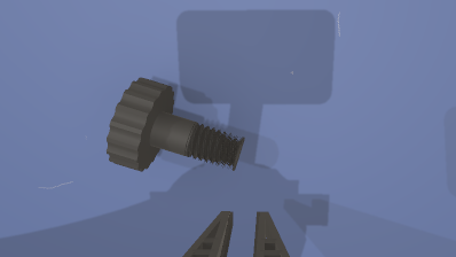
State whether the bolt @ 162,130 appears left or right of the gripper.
Left!
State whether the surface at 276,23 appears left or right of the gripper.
Right!
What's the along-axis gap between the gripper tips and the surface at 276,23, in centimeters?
Roughly 4.1cm.
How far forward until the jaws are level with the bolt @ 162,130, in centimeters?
I'd say 1.5cm.
